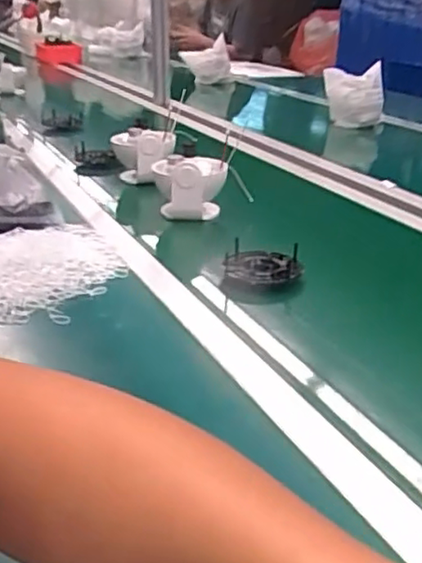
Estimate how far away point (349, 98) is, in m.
1.700
